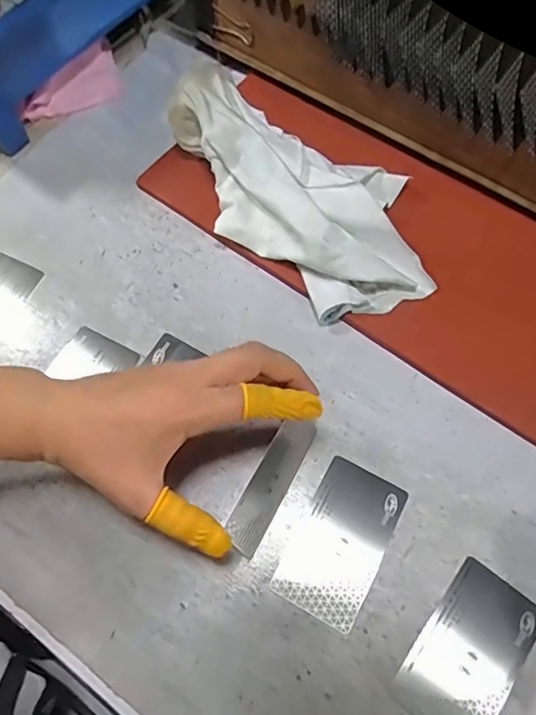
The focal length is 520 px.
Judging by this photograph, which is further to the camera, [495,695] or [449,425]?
[449,425]

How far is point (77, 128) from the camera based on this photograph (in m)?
0.44

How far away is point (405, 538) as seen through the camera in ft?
1.00

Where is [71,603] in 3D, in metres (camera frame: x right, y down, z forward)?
(-0.111, 0.138, 0.290)

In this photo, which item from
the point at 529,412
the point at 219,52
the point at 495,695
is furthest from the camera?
the point at 219,52

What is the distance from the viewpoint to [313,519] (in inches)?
12.19

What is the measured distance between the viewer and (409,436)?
32.9cm

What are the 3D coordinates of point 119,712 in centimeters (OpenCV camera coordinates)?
(-7.7, 18.5, 26.9)

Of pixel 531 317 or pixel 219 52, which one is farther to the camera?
pixel 219 52

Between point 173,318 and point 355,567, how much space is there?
0.20 metres

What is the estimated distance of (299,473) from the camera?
1.051 feet

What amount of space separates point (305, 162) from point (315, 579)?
0.28 m

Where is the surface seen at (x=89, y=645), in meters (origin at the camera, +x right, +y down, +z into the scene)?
(-0.098, 0.158, 0.283)

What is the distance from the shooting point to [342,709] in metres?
0.27

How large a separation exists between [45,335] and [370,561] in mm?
261

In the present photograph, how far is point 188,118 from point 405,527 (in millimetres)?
314

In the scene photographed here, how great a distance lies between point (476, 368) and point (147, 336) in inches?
9.67

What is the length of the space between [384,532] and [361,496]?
24 millimetres

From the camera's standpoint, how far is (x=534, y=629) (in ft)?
0.93

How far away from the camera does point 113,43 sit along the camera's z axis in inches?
18.97

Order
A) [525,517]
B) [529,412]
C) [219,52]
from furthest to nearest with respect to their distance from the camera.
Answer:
1. [219,52]
2. [529,412]
3. [525,517]

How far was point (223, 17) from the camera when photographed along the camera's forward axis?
433mm
